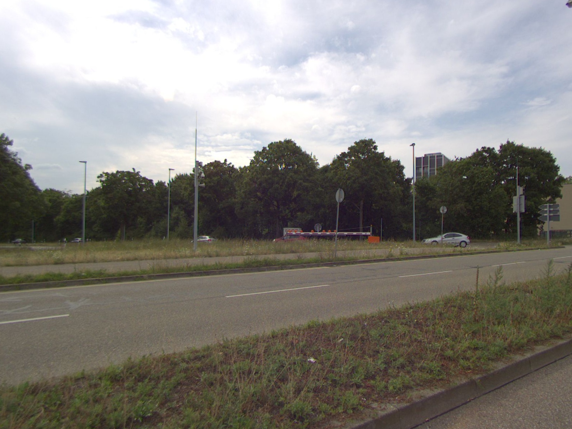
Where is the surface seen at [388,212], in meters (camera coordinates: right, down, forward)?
(13.17, -0.22, 45.92)

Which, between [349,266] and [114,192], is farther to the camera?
[114,192]

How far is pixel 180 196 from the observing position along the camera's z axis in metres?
66.9

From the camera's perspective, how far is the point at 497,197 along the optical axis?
43.0 m

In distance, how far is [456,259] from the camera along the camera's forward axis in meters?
16.4

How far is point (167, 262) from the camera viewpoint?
1187cm

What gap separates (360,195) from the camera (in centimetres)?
4164

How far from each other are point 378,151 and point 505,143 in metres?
19.1

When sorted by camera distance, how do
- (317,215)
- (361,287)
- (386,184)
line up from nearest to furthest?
(361,287) → (386,184) → (317,215)

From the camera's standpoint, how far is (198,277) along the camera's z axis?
34.4ft

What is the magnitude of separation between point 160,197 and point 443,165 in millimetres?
48937

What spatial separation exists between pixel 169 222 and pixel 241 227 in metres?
15.9

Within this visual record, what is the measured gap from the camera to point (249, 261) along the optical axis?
1296cm

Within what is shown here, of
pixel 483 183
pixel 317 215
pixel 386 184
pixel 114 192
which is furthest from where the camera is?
pixel 317 215

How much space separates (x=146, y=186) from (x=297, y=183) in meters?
17.6

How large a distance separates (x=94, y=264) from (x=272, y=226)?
4438 centimetres

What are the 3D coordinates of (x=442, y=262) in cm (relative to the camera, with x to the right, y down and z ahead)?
(652, 192, 1486)

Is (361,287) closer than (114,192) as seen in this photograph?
Yes

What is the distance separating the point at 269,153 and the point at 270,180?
12.1ft

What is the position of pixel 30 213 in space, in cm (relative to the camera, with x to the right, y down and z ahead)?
(-4320, -19, 6011)

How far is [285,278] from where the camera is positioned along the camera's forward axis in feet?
33.2

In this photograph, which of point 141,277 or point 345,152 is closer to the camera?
point 141,277

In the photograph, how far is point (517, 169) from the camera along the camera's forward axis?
147 feet
